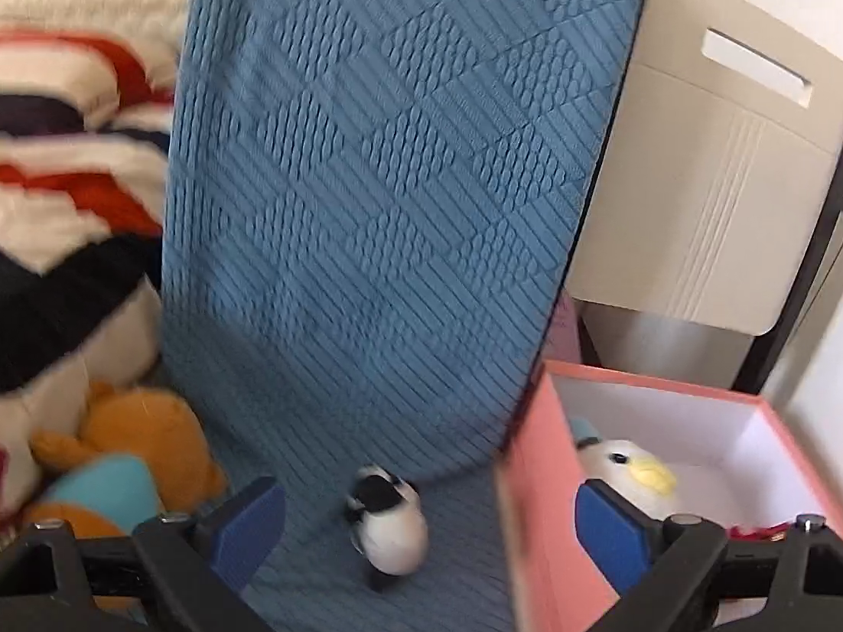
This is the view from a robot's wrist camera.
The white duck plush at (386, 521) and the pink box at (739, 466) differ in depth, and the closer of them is the white duck plush.
